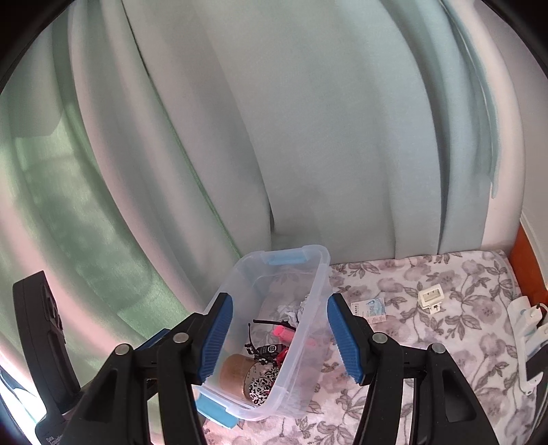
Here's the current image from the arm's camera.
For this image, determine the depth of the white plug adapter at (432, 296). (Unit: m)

0.315 m

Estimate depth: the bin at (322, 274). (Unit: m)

0.319 m

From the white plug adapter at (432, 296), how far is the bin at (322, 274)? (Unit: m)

0.233 m

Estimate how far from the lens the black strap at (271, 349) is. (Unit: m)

0.386 m

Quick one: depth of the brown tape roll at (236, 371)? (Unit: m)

0.308 m

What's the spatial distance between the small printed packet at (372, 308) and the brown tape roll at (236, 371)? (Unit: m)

0.278 m

